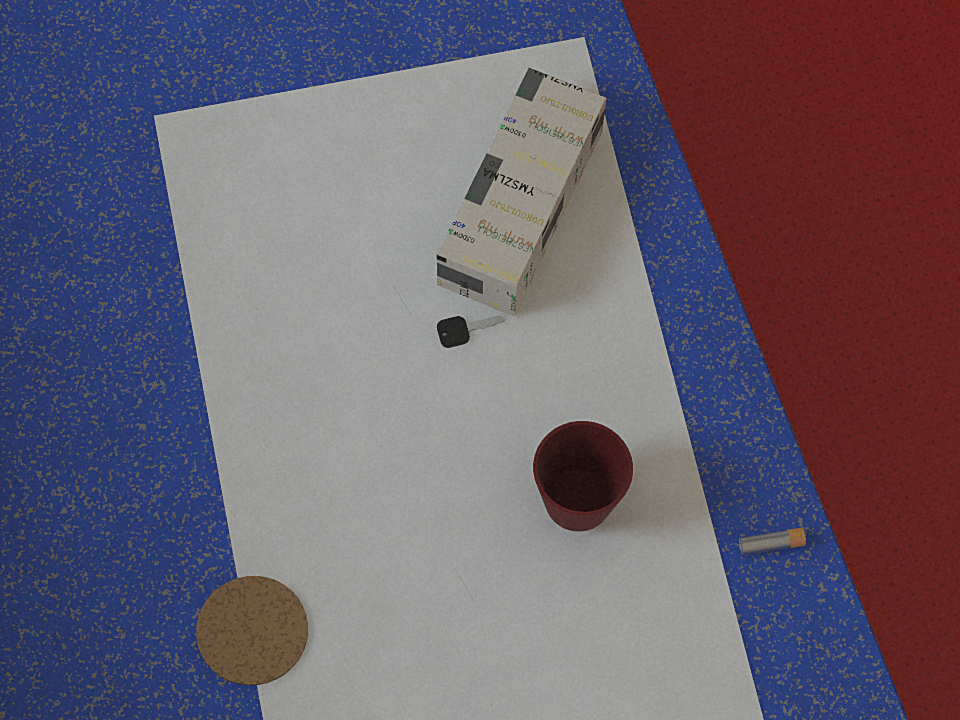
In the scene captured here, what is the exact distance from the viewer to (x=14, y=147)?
6.252 ft

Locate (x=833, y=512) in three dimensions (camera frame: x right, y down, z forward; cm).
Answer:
(39.3, 16.9, 254.6)

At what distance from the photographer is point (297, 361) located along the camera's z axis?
1836 mm

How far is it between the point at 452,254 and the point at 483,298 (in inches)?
2.28

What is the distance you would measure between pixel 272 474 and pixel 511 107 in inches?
13.90

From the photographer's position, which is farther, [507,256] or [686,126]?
[686,126]

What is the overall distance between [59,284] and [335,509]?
0.978 ft

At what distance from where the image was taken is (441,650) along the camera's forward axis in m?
1.75

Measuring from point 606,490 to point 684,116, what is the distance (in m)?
1.02

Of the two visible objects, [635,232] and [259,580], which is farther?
[635,232]

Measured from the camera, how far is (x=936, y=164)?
270.7 centimetres

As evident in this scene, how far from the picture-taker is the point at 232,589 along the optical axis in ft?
5.78

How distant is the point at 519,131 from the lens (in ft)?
6.05

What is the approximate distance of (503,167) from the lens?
1.83 meters

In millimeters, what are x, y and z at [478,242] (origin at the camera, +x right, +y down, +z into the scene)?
(-1, -93, 1808)

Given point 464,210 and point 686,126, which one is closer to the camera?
point 464,210

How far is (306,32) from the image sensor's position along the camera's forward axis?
1949mm

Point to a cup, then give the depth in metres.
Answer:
(582, 473), 1.799 metres

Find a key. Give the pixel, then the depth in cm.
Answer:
(462,329), 184.4 cm
